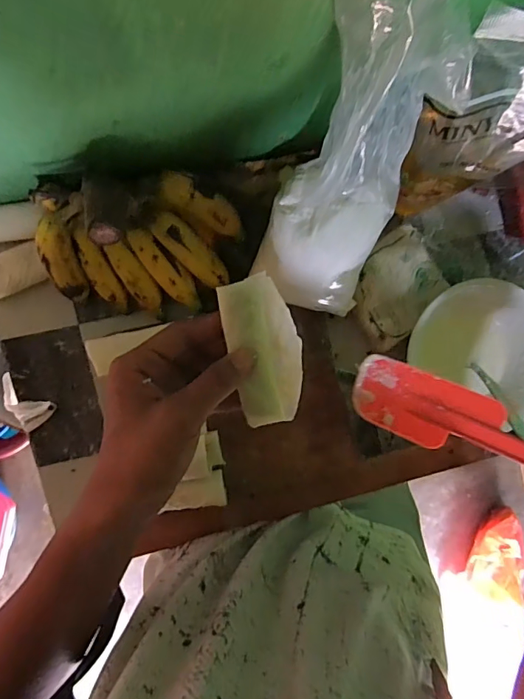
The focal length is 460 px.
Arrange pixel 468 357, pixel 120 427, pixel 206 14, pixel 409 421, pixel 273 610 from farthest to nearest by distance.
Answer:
pixel 468 357, pixel 273 610, pixel 409 421, pixel 120 427, pixel 206 14

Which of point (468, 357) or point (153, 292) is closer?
point (153, 292)

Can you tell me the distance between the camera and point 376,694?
12.04 inches

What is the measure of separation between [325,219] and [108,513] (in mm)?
266

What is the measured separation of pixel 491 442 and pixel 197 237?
0.964 feet

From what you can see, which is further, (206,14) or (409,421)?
(409,421)

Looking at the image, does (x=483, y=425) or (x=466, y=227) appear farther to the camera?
(x=466, y=227)

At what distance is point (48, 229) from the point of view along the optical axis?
0.394m

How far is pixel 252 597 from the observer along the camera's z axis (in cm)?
37.1

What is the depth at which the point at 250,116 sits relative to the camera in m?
0.361

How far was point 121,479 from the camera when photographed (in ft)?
0.895

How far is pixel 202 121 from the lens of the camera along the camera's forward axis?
0.347 meters

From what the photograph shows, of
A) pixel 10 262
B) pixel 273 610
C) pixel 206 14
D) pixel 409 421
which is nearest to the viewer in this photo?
pixel 206 14

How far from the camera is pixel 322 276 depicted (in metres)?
0.402

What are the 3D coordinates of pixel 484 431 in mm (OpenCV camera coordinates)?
(144, 53, 295)

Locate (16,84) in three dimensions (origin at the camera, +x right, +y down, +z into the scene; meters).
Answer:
(-0.131, -0.141, 0.244)

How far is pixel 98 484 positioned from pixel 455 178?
1.166 ft

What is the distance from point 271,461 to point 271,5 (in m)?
0.385

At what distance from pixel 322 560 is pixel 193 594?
0.148 metres

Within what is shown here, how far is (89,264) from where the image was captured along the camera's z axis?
42.6 cm

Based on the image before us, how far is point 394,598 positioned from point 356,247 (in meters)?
0.343

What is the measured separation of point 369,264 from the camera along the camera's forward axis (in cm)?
45.0

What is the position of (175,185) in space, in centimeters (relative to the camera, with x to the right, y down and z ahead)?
(-7.6, -14.3, 40.0)
